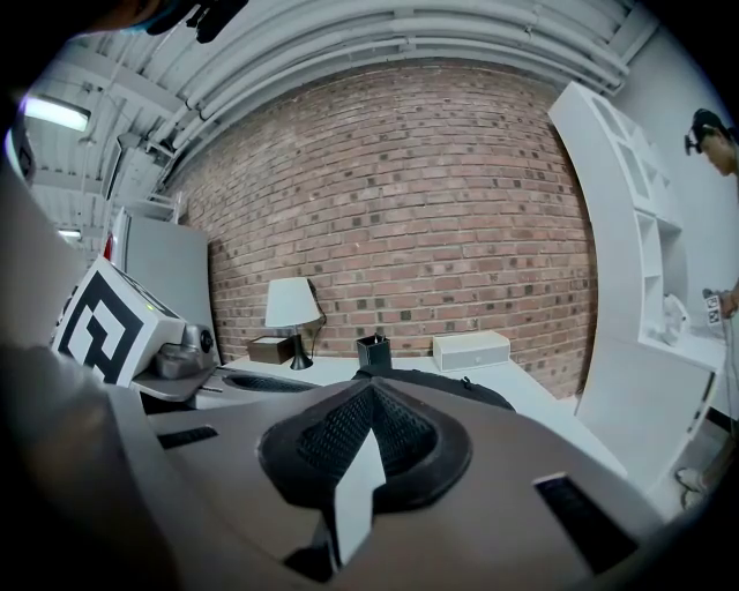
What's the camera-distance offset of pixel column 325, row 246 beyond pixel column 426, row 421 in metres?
0.692 metres

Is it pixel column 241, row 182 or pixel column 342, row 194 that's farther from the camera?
Pixel column 241, row 182

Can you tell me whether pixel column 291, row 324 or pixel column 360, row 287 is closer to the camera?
Pixel column 291, row 324

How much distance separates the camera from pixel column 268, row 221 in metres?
0.813 metres

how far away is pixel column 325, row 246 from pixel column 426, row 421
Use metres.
0.774 metres

